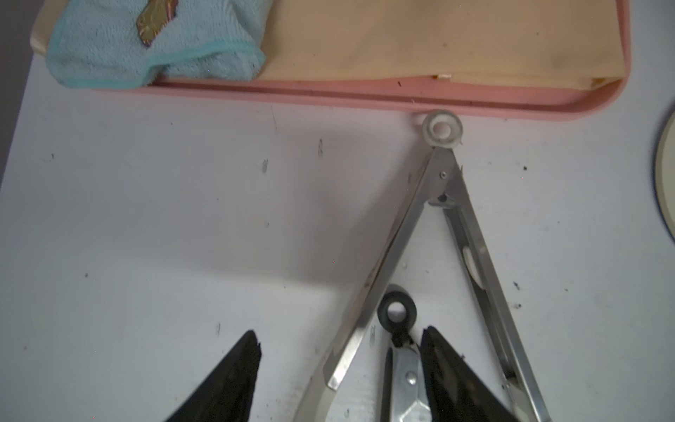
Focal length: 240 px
Please find the distance between the pink tray at (329, 95) and the gripper's fingertips. Give it in cm. No need to be exact. Answer: Roughly 14 cm.
